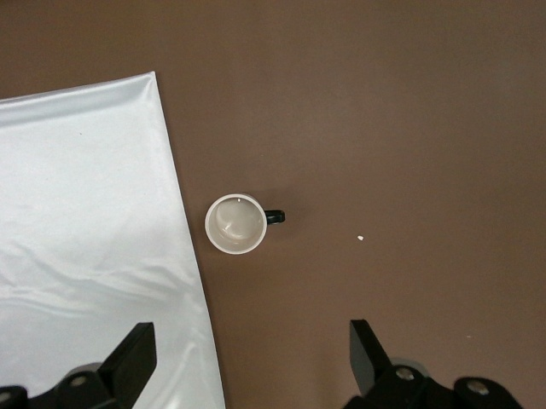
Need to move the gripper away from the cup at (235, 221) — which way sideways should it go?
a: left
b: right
b
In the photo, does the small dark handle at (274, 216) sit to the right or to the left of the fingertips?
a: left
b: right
b
